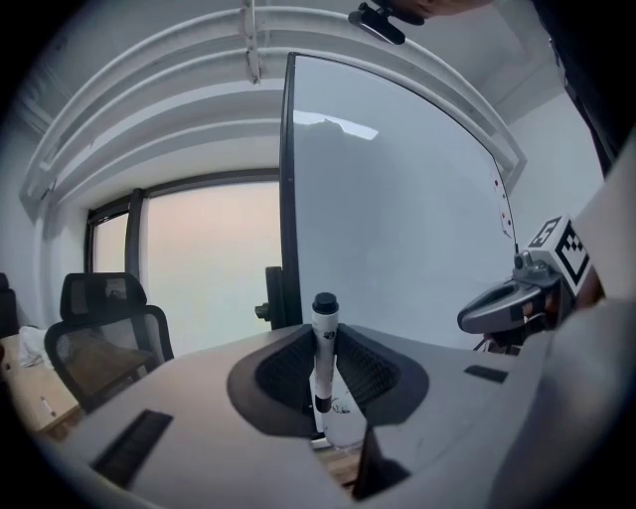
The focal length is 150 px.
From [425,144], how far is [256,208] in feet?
3.05

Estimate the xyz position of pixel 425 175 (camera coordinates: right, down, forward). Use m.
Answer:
(0.231, -0.171, 0.268)

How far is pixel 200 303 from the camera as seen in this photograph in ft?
2.63

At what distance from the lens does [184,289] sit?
78.7 cm

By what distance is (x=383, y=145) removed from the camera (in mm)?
243

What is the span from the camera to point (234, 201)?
2.917ft

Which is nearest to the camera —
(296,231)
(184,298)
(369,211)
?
(296,231)

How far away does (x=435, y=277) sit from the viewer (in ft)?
0.83

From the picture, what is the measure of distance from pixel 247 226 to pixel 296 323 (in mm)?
876

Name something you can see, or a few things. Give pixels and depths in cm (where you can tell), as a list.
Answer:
- white marker (322, 358): 9.9 cm
- pale round cup (341, 426)

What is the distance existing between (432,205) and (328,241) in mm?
249

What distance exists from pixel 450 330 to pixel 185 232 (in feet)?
4.51

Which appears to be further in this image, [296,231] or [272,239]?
[272,239]

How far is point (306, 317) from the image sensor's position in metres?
0.19

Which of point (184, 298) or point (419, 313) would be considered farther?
point (184, 298)

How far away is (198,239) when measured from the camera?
82.9cm

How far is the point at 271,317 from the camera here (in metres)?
0.17

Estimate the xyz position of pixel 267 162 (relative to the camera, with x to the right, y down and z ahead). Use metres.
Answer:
(-0.332, -0.575, 0.836)
